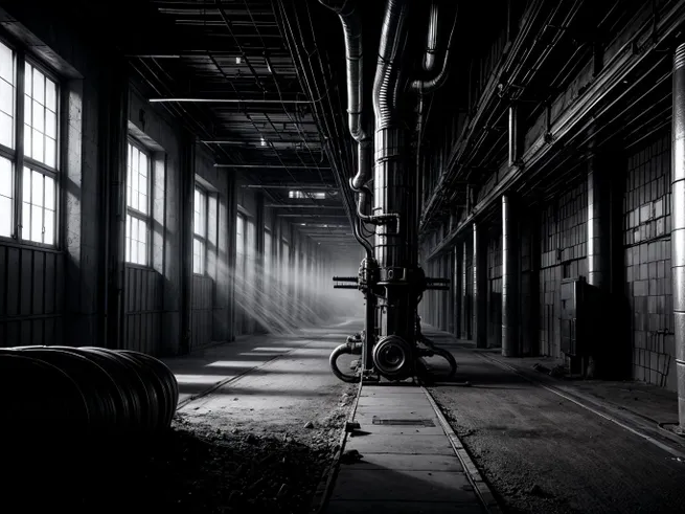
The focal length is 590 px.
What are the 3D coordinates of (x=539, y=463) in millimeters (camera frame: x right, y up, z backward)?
(1828, -1916, -5472)

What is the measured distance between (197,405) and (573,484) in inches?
209

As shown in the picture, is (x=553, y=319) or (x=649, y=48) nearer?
(x=649, y=48)

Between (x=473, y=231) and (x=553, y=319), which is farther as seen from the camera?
(x=473, y=231)

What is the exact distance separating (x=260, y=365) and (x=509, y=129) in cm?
762

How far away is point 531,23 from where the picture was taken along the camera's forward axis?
7611mm

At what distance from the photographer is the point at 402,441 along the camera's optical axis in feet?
20.5

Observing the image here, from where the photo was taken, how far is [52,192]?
10.5 m

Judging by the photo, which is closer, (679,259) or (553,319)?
(679,259)

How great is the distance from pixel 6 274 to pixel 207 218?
1205 cm

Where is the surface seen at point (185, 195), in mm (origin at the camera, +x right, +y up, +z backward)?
(-4420, 1741, -16862)

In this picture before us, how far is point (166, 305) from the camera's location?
52.3 feet

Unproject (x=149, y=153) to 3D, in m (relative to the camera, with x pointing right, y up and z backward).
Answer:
(-4.99, 2.67, -15.46)

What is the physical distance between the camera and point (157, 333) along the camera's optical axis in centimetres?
1561

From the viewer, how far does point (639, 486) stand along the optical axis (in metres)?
4.78

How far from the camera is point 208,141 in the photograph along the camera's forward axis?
666 inches

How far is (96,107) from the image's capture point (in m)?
11.3

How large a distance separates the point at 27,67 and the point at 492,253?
16.9 meters

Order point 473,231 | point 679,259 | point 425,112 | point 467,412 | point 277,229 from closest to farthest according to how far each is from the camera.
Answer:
point 679,259, point 467,412, point 425,112, point 473,231, point 277,229

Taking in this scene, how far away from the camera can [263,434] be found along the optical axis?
6.60 metres

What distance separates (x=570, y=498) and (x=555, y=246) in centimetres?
1216

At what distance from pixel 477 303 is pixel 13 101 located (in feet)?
50.4

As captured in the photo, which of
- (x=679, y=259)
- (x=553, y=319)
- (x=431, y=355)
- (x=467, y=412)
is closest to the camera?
(x=679, y=259)
